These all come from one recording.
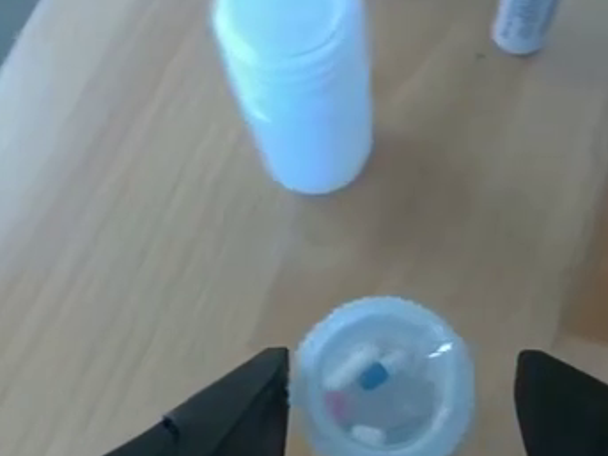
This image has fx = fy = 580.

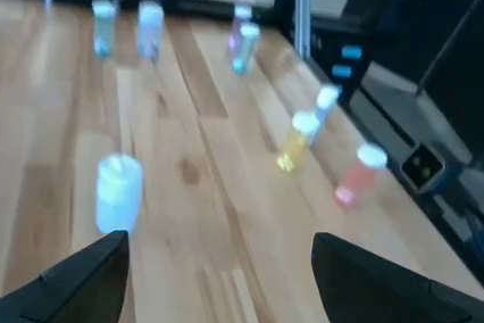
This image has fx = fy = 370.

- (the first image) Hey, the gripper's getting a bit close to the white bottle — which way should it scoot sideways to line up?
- Right
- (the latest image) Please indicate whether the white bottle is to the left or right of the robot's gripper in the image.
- Left
